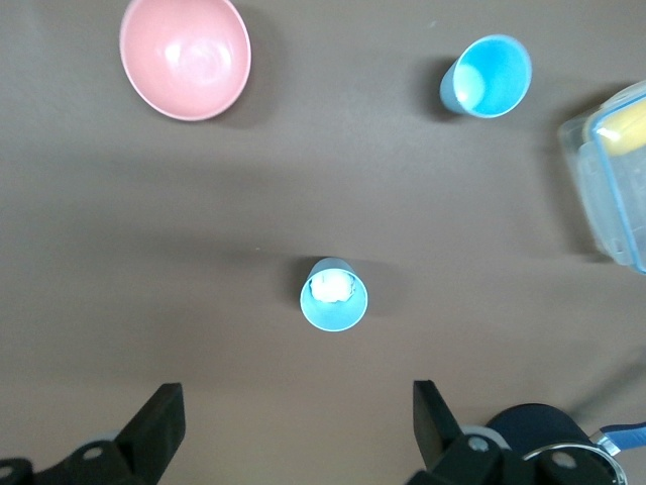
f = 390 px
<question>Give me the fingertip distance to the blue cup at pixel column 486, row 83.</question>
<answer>43.0 cm</answer>
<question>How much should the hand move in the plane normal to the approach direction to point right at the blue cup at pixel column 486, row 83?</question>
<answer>20.2 cm right, then 21.2 cm up</answer>
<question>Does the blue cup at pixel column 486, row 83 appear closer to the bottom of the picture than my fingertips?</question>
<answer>no</answer>
